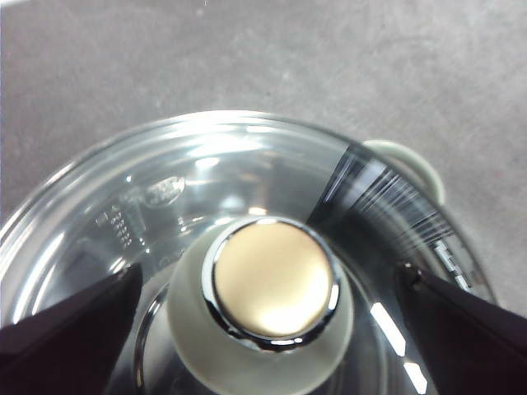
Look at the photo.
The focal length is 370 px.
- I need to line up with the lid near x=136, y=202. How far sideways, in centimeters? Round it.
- Approximately 7 centimeters to the left.
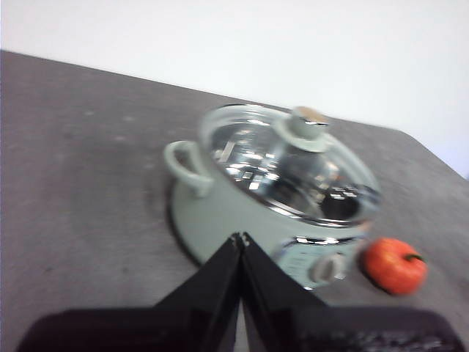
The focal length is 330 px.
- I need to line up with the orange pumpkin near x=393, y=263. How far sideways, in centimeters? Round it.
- Approximately 21 centimeters to the right.
